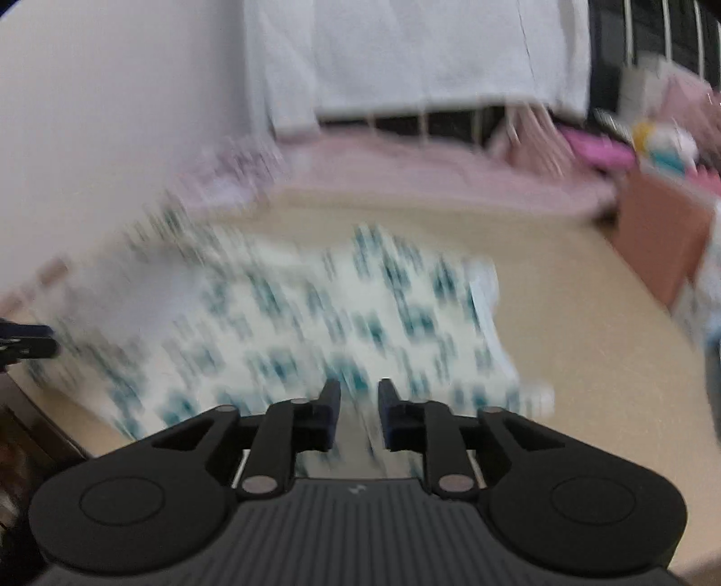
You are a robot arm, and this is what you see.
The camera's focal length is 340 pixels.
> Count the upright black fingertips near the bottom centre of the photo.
Two
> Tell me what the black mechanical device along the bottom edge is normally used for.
Gripping and picking up objects
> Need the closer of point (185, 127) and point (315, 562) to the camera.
point (315, 562)
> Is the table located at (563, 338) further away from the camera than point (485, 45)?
no
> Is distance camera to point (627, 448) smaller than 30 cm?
yes
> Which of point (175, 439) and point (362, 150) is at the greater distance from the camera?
point (362, 150)
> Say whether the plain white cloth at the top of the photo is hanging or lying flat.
Hanging
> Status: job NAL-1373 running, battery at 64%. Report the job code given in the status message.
The job code is NAL-1373.
